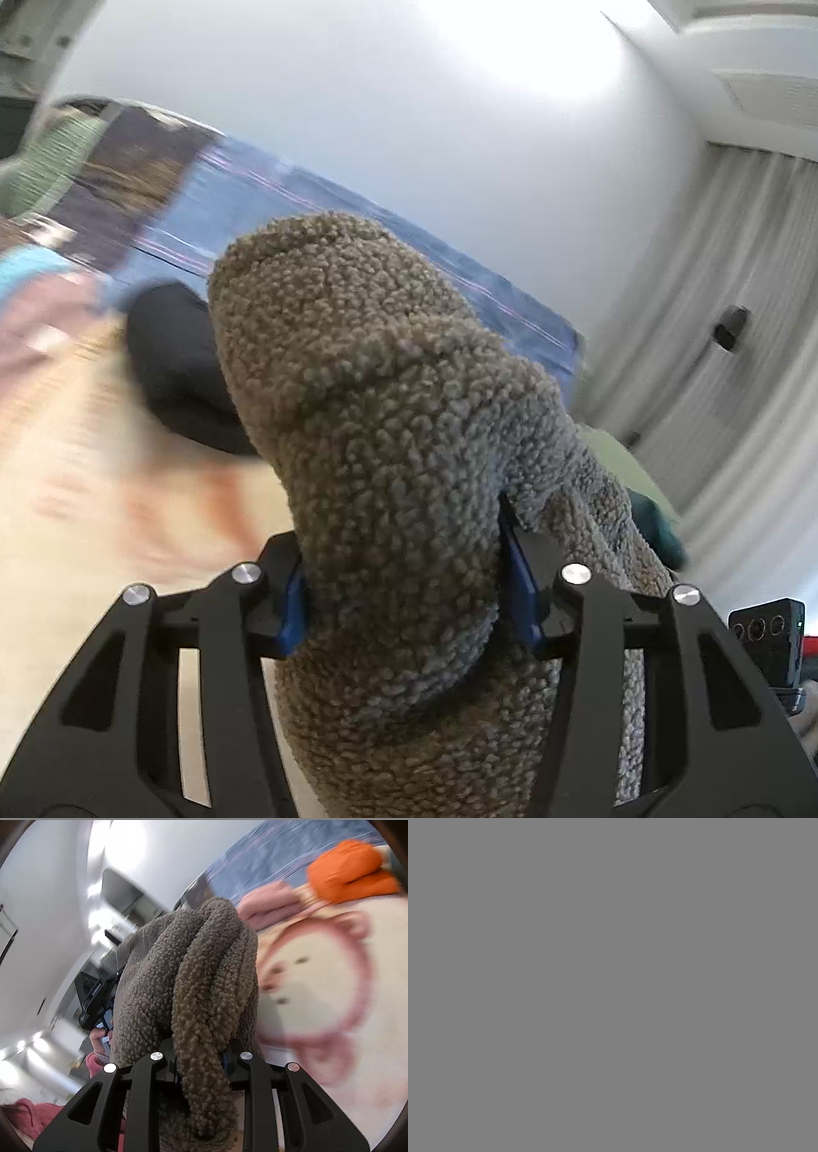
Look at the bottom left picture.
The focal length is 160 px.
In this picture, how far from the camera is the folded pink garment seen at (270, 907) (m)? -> ~0.375 metres
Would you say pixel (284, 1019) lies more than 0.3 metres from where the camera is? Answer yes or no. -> No
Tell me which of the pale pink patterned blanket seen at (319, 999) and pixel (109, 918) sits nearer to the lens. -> The pale pink patterned blanket seen at (319, 999)
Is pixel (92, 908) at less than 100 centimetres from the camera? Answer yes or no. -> No
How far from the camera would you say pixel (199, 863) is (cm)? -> ~113.3 centimetres
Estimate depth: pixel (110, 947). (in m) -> ~4.001 metres
